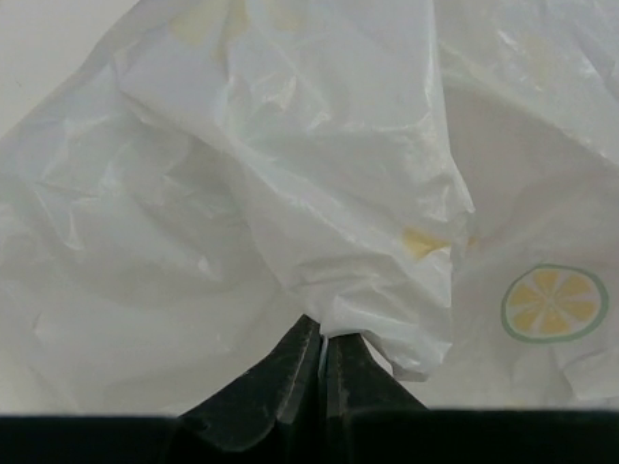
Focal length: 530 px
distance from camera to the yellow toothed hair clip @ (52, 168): can't see any yellow toothed hair clip
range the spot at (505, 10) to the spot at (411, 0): 8 cm
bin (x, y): not visible
